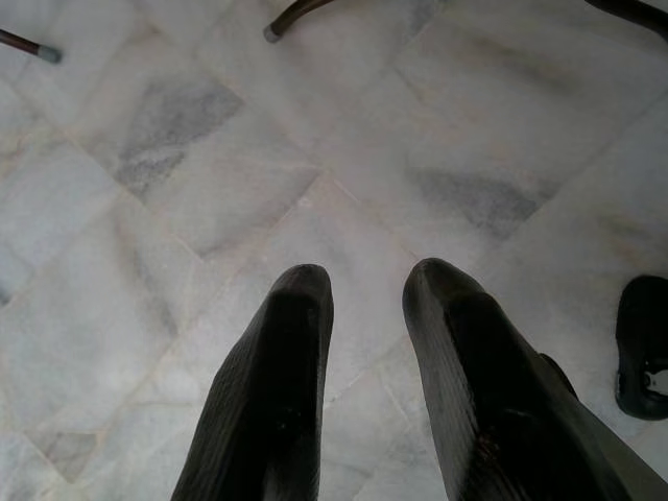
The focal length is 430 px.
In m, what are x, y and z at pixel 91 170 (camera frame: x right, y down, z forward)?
(-0.462, -0.149, 0.786)

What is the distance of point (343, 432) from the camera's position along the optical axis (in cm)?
66.6

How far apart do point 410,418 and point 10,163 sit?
89.0 centimetres

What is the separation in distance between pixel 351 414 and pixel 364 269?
0.229 m

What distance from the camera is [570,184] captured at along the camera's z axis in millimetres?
624

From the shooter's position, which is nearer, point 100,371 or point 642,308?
point 642,308

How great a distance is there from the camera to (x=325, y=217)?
68.5 centimetres

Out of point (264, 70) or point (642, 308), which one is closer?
point (642, 308)

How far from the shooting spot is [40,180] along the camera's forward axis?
812 millimetres

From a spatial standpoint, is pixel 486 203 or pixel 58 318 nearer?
pixel 486 203

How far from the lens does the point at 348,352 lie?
66.8 centimetres

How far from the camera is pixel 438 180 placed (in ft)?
2.150

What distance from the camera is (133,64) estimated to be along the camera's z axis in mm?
788

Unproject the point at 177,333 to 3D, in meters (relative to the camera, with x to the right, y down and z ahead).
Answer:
(-0.277, 0.144, 0.727)

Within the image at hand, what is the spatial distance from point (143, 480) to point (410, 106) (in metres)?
0.779

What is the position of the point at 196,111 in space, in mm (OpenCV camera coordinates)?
(-250, -245, 742)

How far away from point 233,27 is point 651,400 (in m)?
0.875

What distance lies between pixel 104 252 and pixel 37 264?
152mm

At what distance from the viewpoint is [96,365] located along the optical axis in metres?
0.756

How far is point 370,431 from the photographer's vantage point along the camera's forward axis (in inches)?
25.94

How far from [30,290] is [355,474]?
2.235 feet
